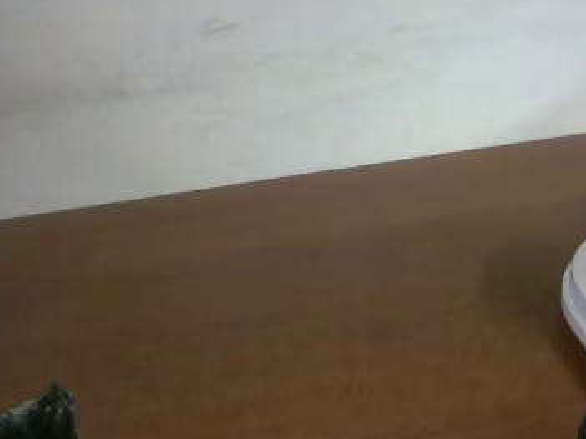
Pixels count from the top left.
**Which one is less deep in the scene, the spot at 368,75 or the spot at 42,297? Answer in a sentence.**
Out of the spot at 368,75 and the spot at 42,297, closest to the camera is the spot at 42,297.

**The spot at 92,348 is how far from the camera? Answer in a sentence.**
In camera coordinates, the spot at 92,348 has a depth of 40.3 centimeters.

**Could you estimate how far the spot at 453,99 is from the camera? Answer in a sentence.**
The range from the camera to the spot at 453,99 is 59.4 centimeters.

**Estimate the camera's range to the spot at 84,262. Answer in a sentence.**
Measured from the camera, the spot at 84,262 is 51.9 centimeters away.

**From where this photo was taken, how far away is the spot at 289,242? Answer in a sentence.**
The spot at 289,242 sits 49.6 centimeters from the camera.

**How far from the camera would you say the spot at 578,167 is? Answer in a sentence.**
The spot at 578,167 is at a depth of 54.1 centimeters.

